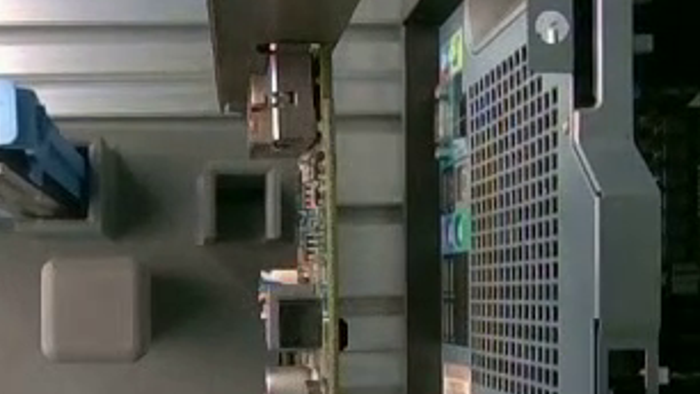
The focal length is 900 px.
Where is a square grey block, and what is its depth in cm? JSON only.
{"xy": [92, 296], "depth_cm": 24.8}
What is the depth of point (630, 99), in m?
0.242
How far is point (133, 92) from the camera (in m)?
0.390
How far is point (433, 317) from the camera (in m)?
0.379
